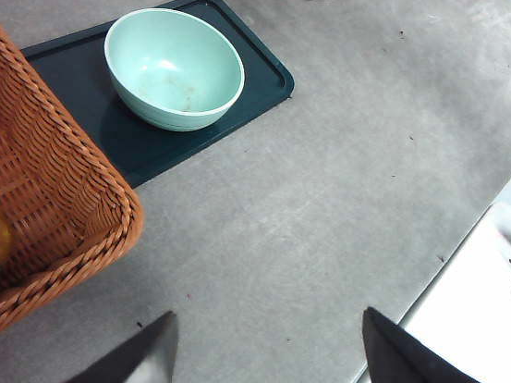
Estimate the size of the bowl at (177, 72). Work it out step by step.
Actual span ≈ 12.1 cm
Edges: (122, 17), (221, 116)
Span in the image = sqrt((221 - 122)^2 + (116 - 17)^2) = 140 px
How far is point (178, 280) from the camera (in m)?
0.346
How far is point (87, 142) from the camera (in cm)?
30.1
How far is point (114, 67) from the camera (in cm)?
34.5
